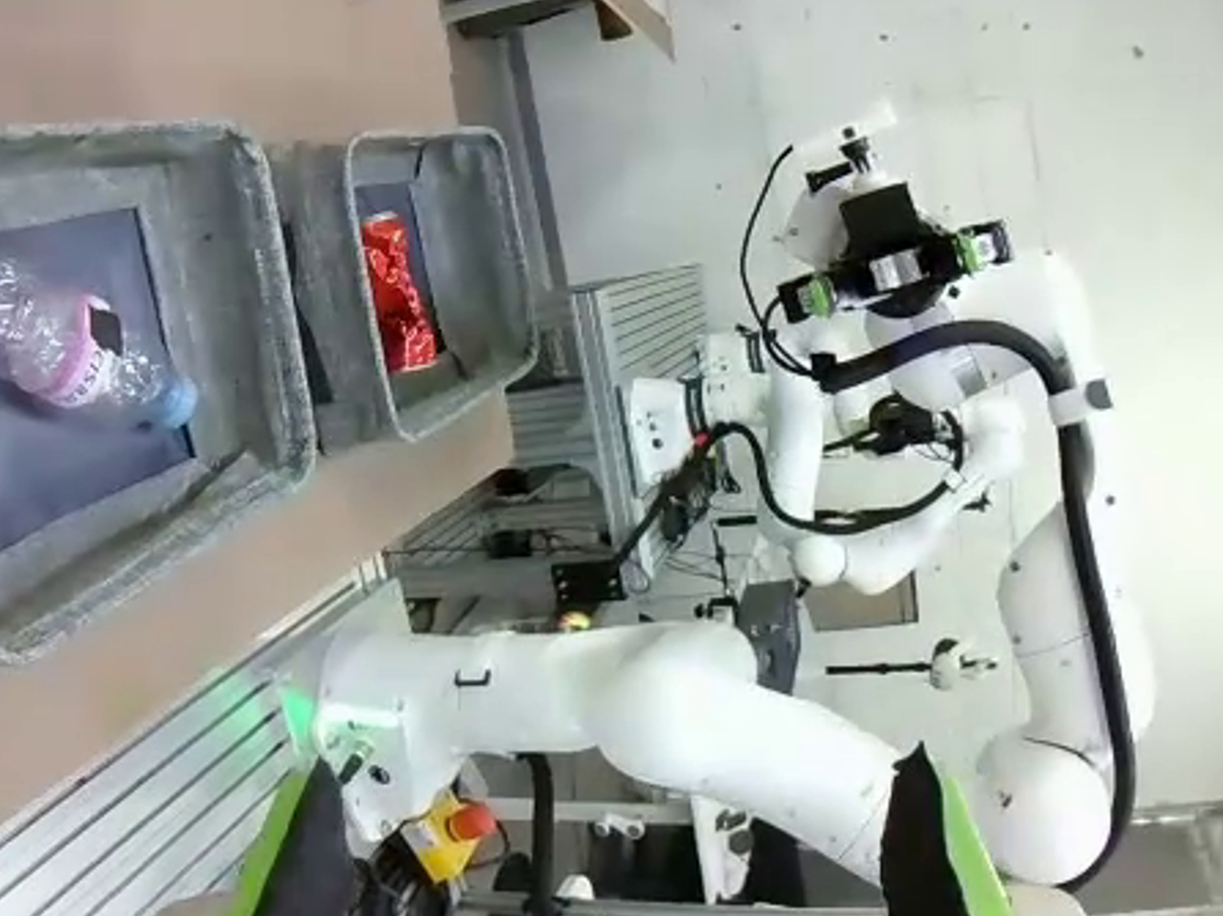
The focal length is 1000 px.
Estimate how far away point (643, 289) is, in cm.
222.9
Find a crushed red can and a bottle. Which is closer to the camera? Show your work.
Crushed red can: at (415, 341), depth ≈ 75.7 cm
Bottle: at (31, 333), depth ≈ 41.5 cm
Comparison: 41.5 < 75.7
Closer to the camera: bottle
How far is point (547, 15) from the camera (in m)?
3.097
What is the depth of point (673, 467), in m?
2.003
